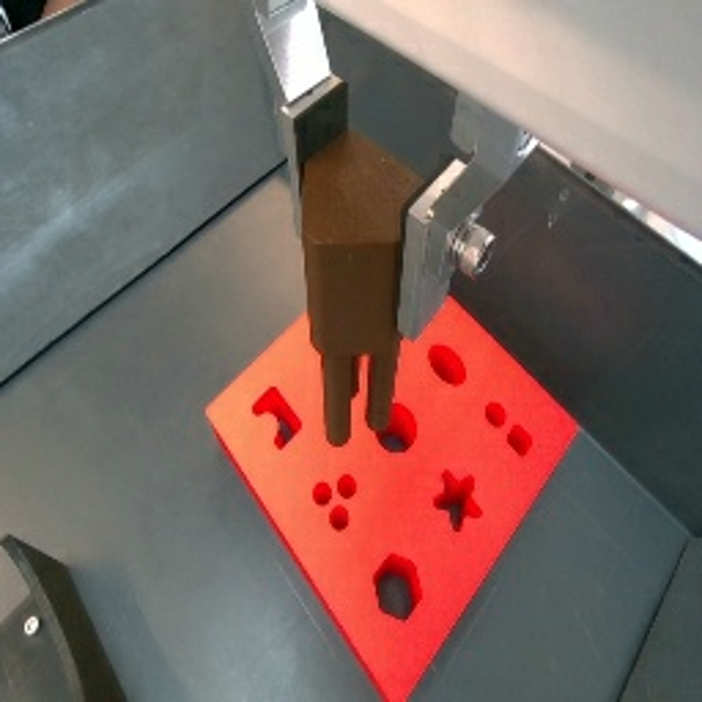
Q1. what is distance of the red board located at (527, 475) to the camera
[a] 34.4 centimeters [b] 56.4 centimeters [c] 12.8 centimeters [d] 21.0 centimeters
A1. [a]

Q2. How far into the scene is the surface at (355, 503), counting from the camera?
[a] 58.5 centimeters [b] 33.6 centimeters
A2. [b]

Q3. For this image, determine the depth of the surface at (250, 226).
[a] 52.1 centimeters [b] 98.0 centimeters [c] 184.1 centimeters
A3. [a]

